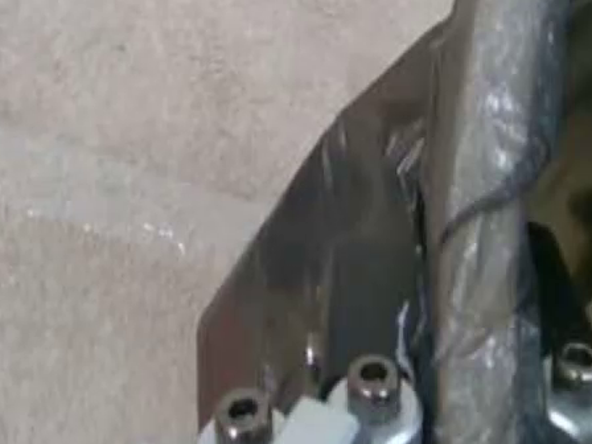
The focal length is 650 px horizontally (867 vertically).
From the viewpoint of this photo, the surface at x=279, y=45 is 21.5in away.
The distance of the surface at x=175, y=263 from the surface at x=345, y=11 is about 10.2in.
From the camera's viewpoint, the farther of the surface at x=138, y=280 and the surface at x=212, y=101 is the surface at x=212, y=101.
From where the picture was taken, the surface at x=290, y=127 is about 20.4in away.
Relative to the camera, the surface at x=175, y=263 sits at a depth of 17.3in.
